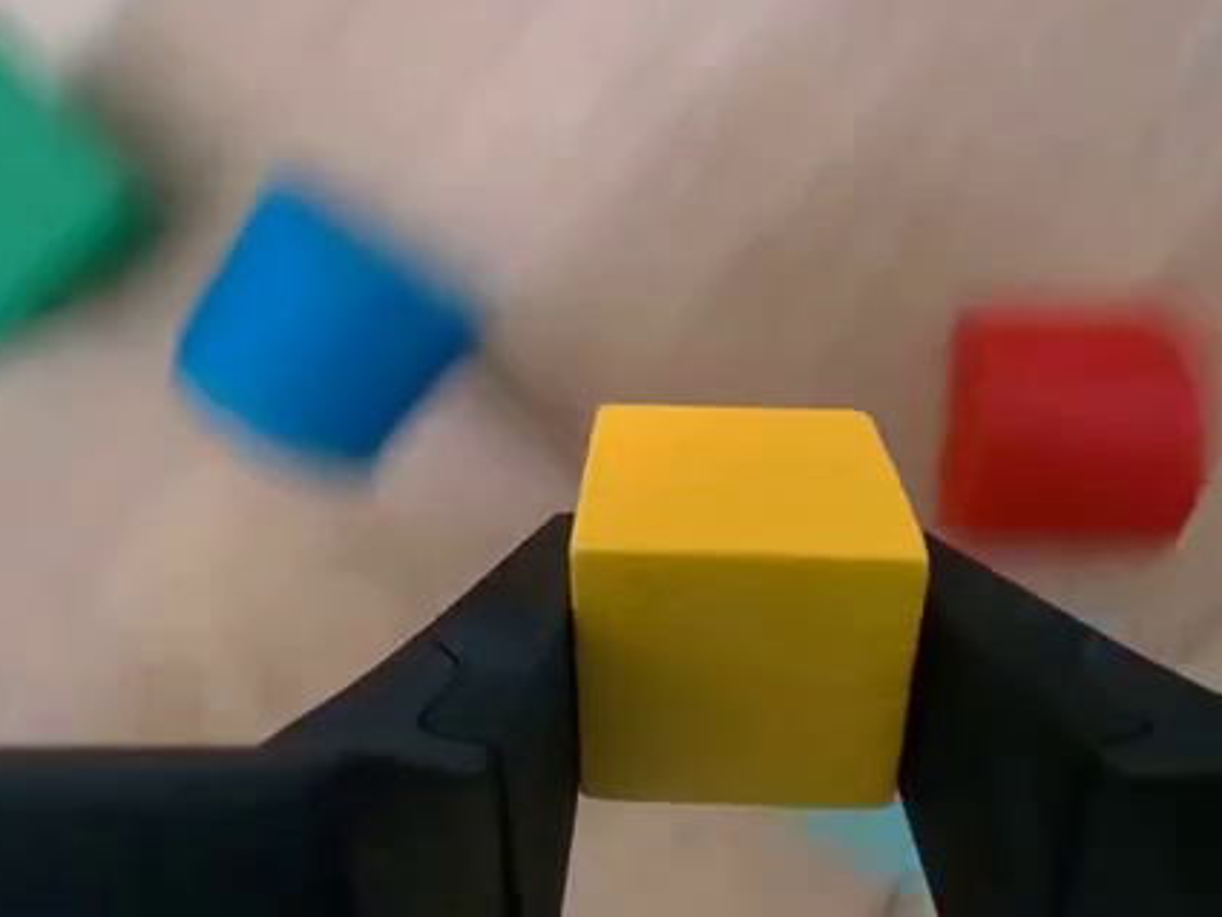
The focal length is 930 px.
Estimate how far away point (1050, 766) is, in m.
0.062
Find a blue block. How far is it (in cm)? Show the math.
Pixel: (326, 337)
Opposite edges: (220, 273), (421, 397)
Size in pixels = sqrt((421 - 220)^2 + (397 - 273)^2) = 236 px
Physical size: about 3.3 cm
Distance from the camera = focal length * physical size / size in pixels = 930 * 3.3 / 236 = 13.0 cm
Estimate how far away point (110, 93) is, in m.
0.139
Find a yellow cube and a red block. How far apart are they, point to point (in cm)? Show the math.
Yellow cube: at (749, 541), depth: about 7.9 cm
Red block: at (1073, 438), depth: about 12.3 cm
Offset in the image plane: about 4.9 cm
Depth offset = 12.3 - 7.9 = 4.4 cm
Straight-line distance = sqrt(offset in the image plane^2 + depth offset^2) = sqrt(4.9^2 + 4.4^2) = 6.6 cm
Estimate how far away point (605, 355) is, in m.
0.144
